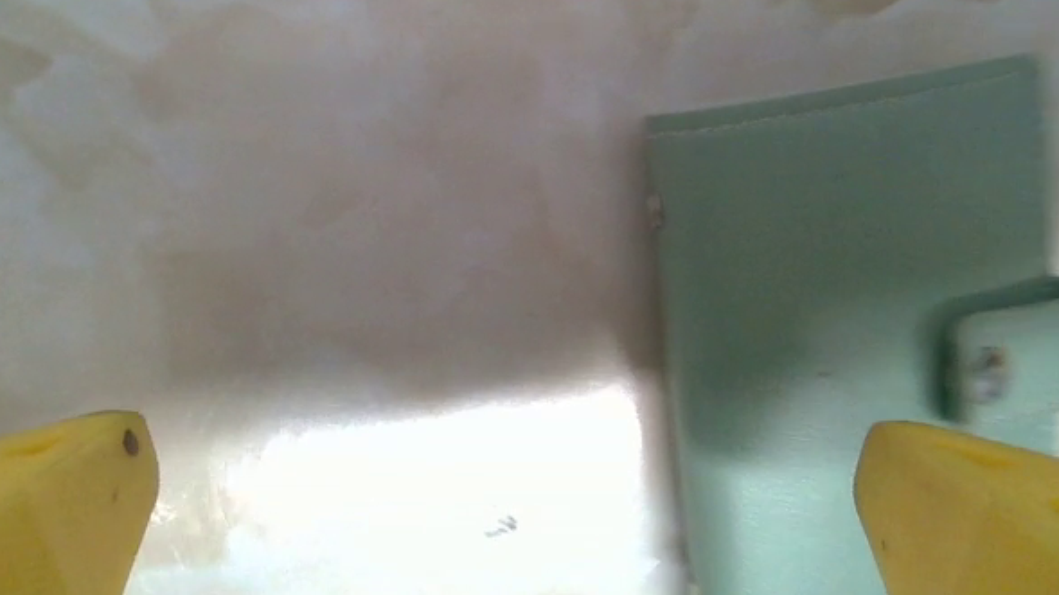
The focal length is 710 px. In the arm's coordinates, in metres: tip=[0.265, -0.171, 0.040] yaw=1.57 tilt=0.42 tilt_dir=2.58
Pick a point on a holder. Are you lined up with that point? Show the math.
Holder: pixel (836, 299)
Where the gripper would land: (466, 376)
Error right in the image ~ 0.058 m
Error up in the image ~ 0.015 m
Image right, in the arm's axes = (cos(yaw), sin(yaw)) = (cos(1.57), sin(1.57)) = (0.001, 1.000)
Image up, in the arm's axes = (-sin(yaw), cos(yaw)) = (-1.000, 0.001)
Move = error right * image right + error up * image up = 0.058 * (0.001, 1.000) + 0.015 * (-1.000, 0.001) = (-0.015, 0.058) m
Target = tip + move = (0.265, -0.171) + (-0.015, 0.058) = (0.250, -0.113) m
Length of the move = sqrt((-0.015)**2 + 0.058**2) = 0.060 m
Lined up (within 0.02 m)? 0.060 >= 0.02, so no
